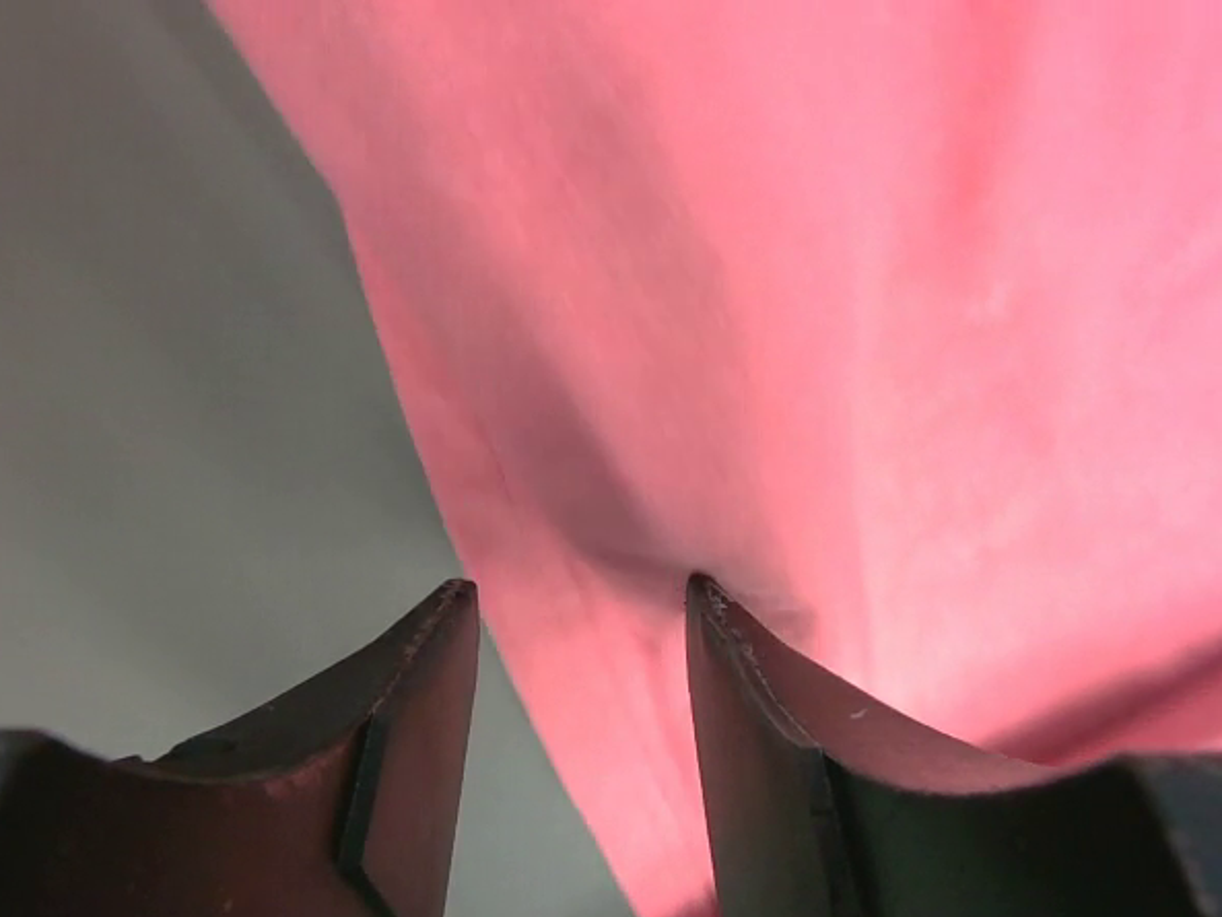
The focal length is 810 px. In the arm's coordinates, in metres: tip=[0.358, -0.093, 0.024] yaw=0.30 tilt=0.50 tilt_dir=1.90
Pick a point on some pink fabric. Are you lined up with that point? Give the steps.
Pink fabric: at (817, 303)
Where the gripper would land: (579, 577)
Gap right in the picture ≈ 0.040 m
Gap up in the picture ≈ 0.052 m
Picture right, in the arm's axes = (cos(yaw), sin(yaw)) = (cos(0.30), sin(0.30)) = (0.955, 0.296)
Picture up, in the arm's axes = (-sin(yaw), cos(yaw)) = (-0.296, 0.955)
Move = gap right × picture right + gap up × picture up = 0.040 × (0.955, 0.296) + 0.052 × (-0.296, 0.955) = (0.023, 0.061) m
New position = tip + move = (0.358, -0.093) + (0.023, 0.061) = (0.381, -0.032) m
Length of the move = √(0.023² + 0.061²) = 0.065 m
Lined up (within 0.02 m)? 0.065 ≥ 0.02, so no
